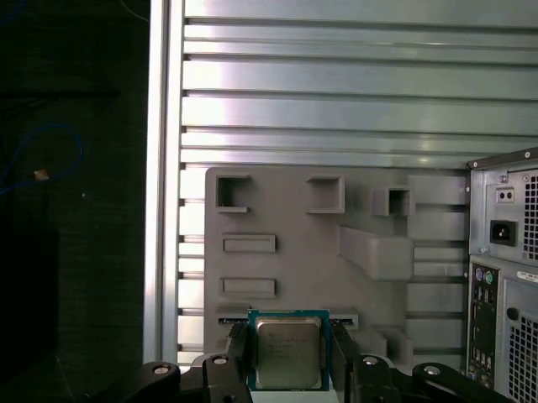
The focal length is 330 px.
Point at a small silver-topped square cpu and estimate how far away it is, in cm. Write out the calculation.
Location: (288, 364)
Edges: (257, 353), (321, 353)
Size in pixels = 321 - 257 = 64 px
True size ≈ 2.8 cm
Distance from the camera = focal length × true size / size in pixels = 330 × 2.8 / 64 = 14.4 cm
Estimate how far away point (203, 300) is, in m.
0.357
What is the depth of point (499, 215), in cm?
33.1
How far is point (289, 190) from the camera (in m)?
0.357
